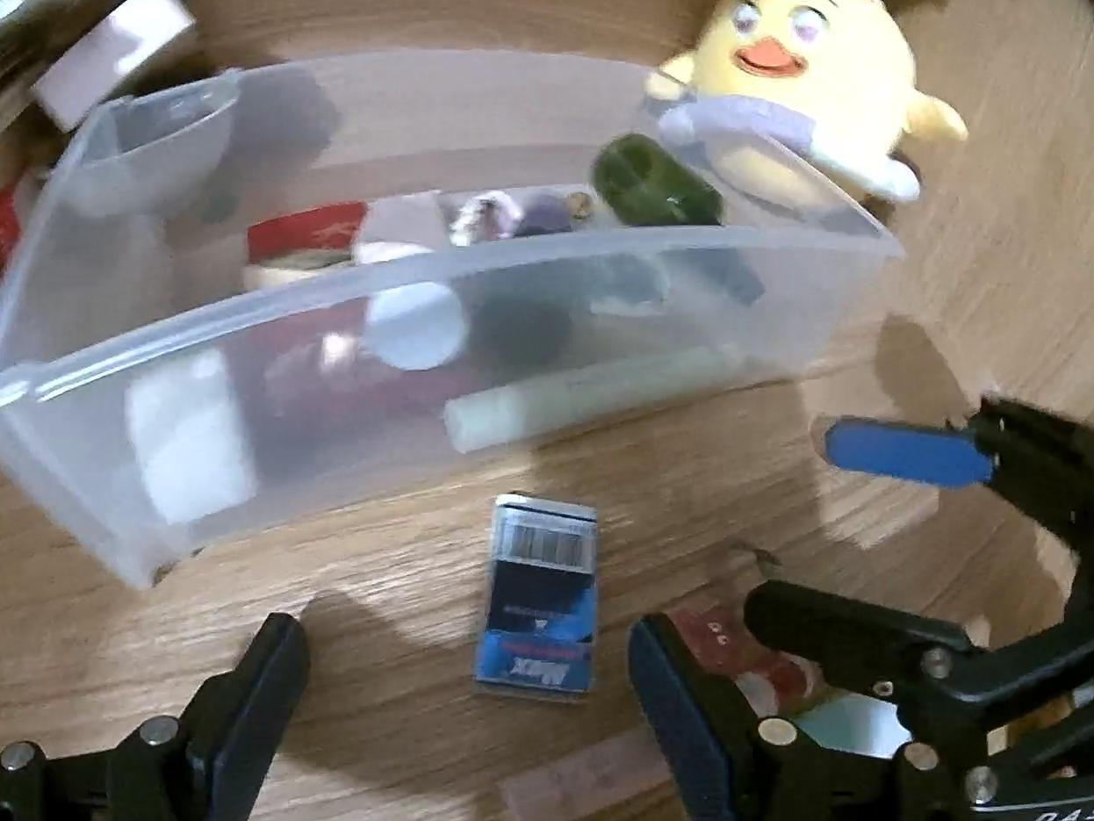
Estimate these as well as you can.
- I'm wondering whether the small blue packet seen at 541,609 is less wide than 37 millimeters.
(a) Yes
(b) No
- (a) Yes
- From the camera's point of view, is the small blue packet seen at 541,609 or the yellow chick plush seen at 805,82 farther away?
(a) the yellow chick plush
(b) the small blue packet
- (a) the yellow chick plush
